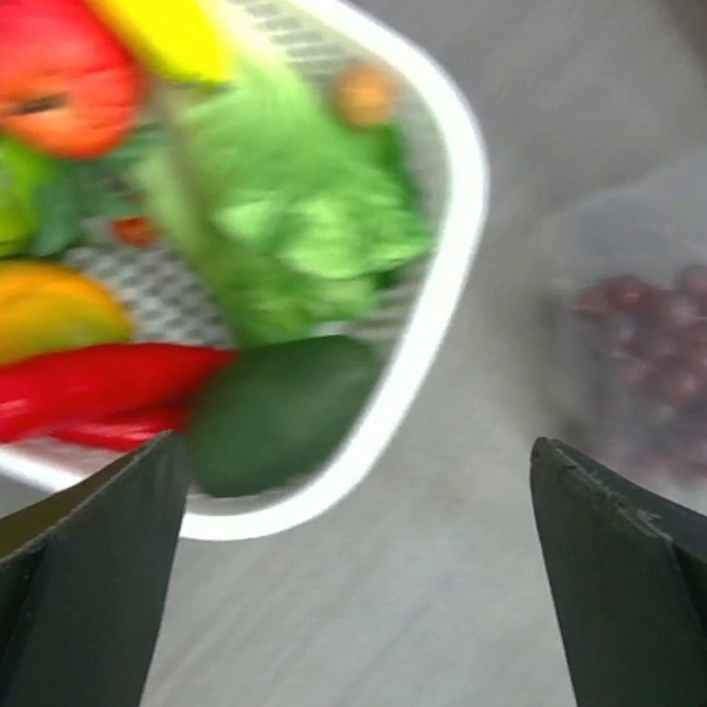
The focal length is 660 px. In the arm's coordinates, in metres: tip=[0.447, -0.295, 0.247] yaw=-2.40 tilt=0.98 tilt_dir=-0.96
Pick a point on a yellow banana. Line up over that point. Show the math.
Yellow banana: pixel (158, 7)
Going straight down, the gripper lands at: (307, 438)
Error right in the image ~ -0.059 m
Error up in the image ~ 0.150 m
Image right, in the arm's axes = (cos(yaw), sin(yaw)) = (cos(-2.40), sin(-2.40)) = (-0.737, -0.675)
Image up, in the arm's axes = (-sin(yaw), cos(yaw)) = (0.675, -0.737)
Move = error right * image right + error up * image up = -0.059 * (-0.737, -0.675) + 0.150 * (0.675, -0.737) = (0.145, -0.071) m
Target = tip + move = (0.447, -0.295) + (0.145, -0.071) = (0.592, -0.366) m
Distance to move = sqrt(0.145**2 + (-0.071)**2) = 0.161 m
Lined up to begin with (within 0.02 m)? 0.161 >= 0.02, so no
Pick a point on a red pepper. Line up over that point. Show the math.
Red pepper: pixel (30, 397)
Going straight down, the gripper lands at: (307, 438)
Error right in the image ~ -0.106 m
Error up in the image ~ 0.016 m
Image right, in the arm's axes = (cos(yaw), sin(yaw)) = (cos(-2.40), sin(-2.40)) = (-0.737, -0.675)
Image up, in the arm's axes = (-sin(yaw), cos(yaw)) = (0.675, -0.737)
Move = error right * image right + error up * image up = -0.106 * (-0.737, -0.675) + 0.016 * (0.675, -0.737) = (0.089, 0.060) m
Target = tip + move = (0.447, -0.295) + (0.089, 0.060) = (0.536, -0.235) m
Distance to move = sqrt(0.089**2 + 0.060**2) = 0.107 m
Lined up to begin with (within 0.02 m)? 0.107 >= 0.02, so no
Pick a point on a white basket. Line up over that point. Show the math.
White basket: pixel (305, 20)
Going straight down, the gripper lands at: (307, 438)
Error right in the image ~ -0.003 m
Error up in the image ~ 0.190 m
Image right, in the arm's axes = (cos(yaw), sin(yaw)) = (cos(-2.40), sin(-2.40)) = (-0.737, -0.675)
Image up, in the arm's axes = (-sin(yaw), cos(yaw)) = (0.675, -0.737)
Move = error right * image right + error up * image up = -0.003 * (-0.737, -0.675) + 0.190 * (0.675, -0.737) = (0.130, -0.138) m
Target = tip + move = (0.447, -0.295) + (0.130, -0.138) = (0.577, -0.433) m
Distance to move = sqrt(0.130**2 + (-0.138)**2) = 0.190 m
Lined up to begin with (within 0.02 m)? 0.190 >= 0.02, so no
